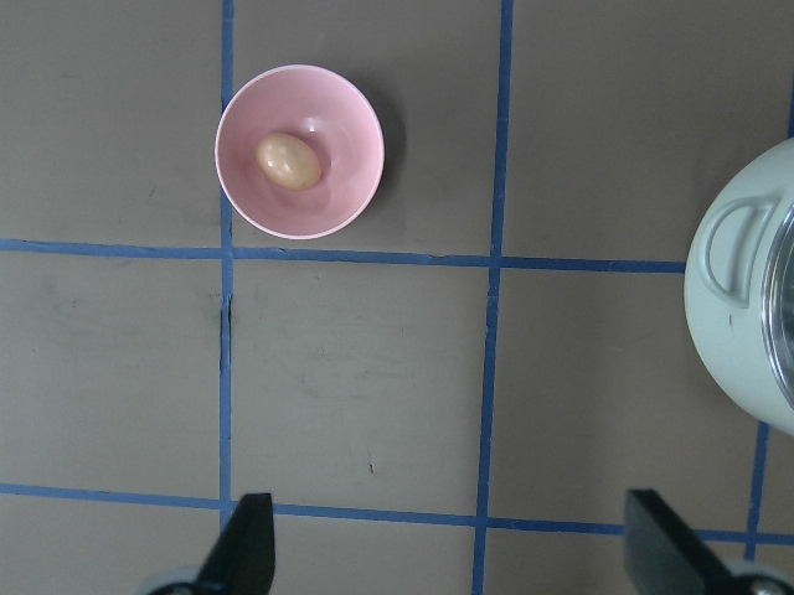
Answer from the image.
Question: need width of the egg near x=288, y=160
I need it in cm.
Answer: 6

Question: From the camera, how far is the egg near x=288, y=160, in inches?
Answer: 19

